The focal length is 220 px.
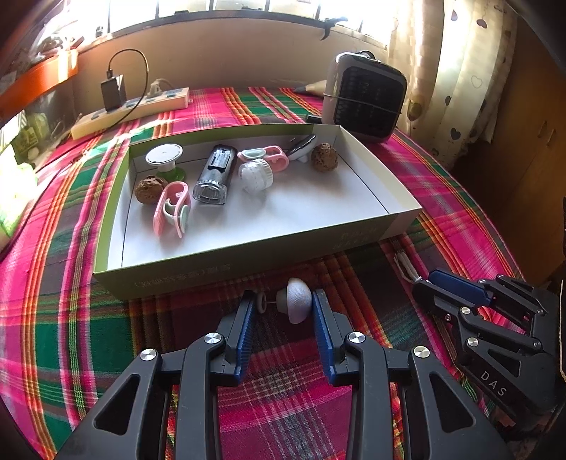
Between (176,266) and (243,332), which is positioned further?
(176,266)

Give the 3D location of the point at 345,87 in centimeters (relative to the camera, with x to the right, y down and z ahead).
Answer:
(8.4, -20.5, 23.1)

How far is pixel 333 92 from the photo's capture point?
0.24 m

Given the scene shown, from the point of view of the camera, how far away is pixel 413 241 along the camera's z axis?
7.28 inches

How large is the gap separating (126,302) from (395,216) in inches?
7.94

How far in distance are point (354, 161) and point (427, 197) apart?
11.6 centimetres

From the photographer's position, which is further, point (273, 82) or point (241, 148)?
point (273, 82)

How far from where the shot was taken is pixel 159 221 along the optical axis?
141 millimetres

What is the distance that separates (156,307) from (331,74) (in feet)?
1.07

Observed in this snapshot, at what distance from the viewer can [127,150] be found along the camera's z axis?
157 millimetres

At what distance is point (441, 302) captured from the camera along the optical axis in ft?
0.38

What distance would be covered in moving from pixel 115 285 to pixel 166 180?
108mm

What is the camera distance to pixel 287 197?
190 mm

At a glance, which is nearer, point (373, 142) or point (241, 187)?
point (241, 187)

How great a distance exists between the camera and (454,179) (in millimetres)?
308

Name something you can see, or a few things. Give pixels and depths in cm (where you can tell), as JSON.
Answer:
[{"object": "shallow green-and-white box", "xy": [248, 260], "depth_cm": 12.3}, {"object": "charger", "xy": [113, 93]}]

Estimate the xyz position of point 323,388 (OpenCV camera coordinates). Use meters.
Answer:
(0.023, 0.085, 0.103)

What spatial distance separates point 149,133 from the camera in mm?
243
